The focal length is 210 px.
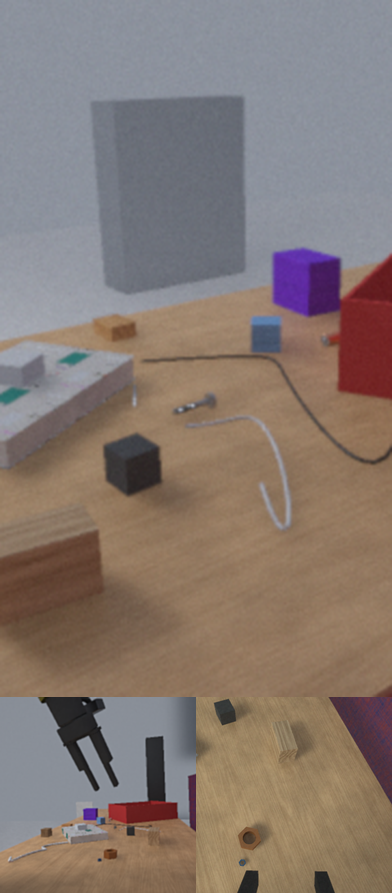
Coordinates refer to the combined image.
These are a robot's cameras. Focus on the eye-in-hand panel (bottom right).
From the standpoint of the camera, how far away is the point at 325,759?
42.2cm

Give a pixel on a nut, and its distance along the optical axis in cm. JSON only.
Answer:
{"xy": [244, 833], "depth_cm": 32.2}

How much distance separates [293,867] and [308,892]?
4.4 cm

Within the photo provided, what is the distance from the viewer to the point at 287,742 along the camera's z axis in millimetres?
370

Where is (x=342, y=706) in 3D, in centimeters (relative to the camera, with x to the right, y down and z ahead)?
(17.7, -32.1, 75.7)

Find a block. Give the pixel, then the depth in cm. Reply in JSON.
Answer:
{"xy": [283, 741], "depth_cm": 36.9}

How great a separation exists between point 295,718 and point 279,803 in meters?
0.201

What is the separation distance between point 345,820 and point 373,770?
40.1 centimetres

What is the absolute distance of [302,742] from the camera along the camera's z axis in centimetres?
42.9

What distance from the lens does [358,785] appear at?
0.412 metres

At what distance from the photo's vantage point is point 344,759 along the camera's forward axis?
1.411 ft

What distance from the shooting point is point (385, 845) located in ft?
1.228

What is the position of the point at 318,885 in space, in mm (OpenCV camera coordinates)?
(16, 60, 136)

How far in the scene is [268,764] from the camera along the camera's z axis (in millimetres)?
396

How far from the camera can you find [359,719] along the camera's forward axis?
700mm
